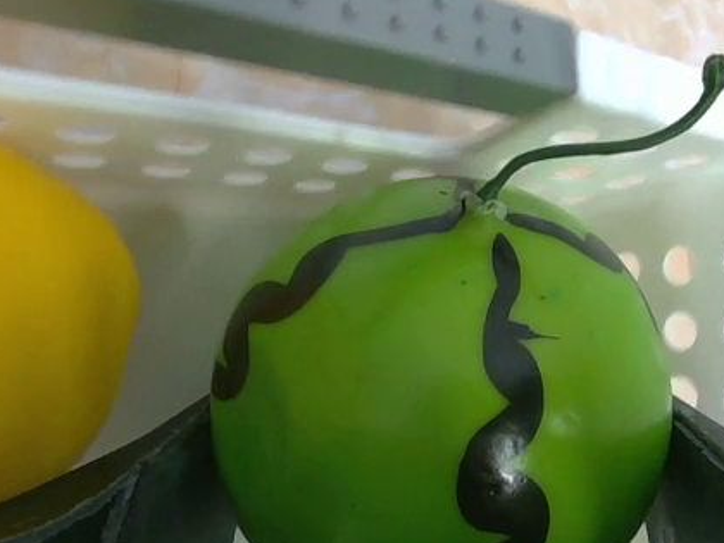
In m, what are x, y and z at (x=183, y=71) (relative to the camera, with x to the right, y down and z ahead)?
(-0.039, -0.044, 0.157)

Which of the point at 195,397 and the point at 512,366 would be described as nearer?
the point at 512,366

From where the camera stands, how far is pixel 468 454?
8.6cm

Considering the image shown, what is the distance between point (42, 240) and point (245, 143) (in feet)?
0.11

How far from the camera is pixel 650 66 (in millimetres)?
101

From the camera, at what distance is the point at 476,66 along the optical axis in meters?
0.09

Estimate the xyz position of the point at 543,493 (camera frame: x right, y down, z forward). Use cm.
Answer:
(2.4, 3.0, 8.7)

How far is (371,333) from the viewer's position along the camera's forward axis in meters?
0.09

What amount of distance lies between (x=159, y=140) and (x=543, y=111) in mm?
60

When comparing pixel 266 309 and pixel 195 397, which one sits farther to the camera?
pixel 195 397

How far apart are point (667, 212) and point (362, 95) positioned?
8.1cm

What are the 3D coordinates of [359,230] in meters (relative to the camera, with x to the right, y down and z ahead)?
(0.000, -0.006, 0.102)

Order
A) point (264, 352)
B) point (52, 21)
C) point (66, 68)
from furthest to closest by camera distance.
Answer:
point (66, 68) → point (264, 352) → point (52, 21)

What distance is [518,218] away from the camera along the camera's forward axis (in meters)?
0.10

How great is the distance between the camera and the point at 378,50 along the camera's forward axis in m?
0.08

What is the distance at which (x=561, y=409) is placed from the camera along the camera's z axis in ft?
0.29

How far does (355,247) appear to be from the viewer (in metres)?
0.10

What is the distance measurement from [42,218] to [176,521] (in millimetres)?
50

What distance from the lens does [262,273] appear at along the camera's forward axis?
0.11 m

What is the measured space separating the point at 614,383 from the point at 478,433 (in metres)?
0.02

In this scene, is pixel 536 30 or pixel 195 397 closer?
pixel 536 30

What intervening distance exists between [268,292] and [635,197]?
0.09 metres

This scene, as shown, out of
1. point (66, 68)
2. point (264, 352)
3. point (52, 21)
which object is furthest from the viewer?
point (66, 68)
